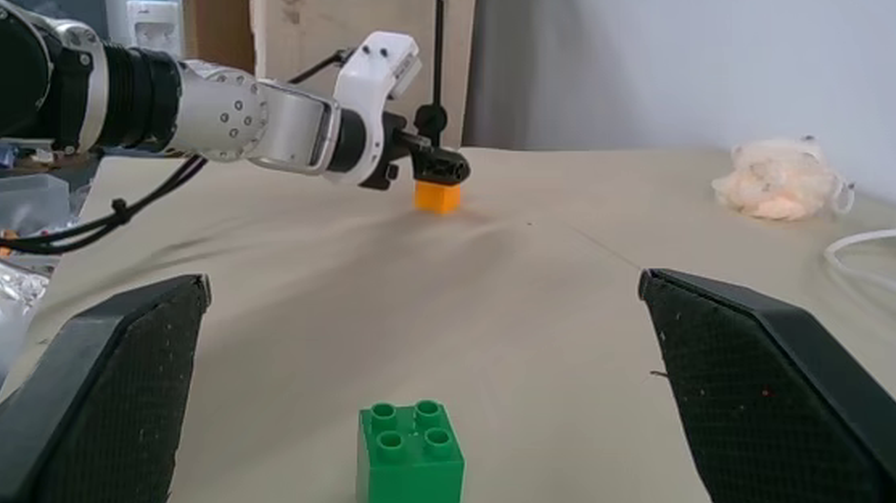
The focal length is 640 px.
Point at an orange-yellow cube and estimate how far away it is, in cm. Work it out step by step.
Position in the image: (435, 198)
Edge pixels: (416, 196), (459, 202)
Apparent size = √((459 - 416)² + (202 - 196)²) = 43 px
Physical size ≈ 4.1 cm
Distance from the camera = focal length · physical size / apparent size = 640 · 4.1 / 43 = 61.0 cm
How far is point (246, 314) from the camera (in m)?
0.379
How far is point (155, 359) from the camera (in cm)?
8.1
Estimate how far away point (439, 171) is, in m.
0.536
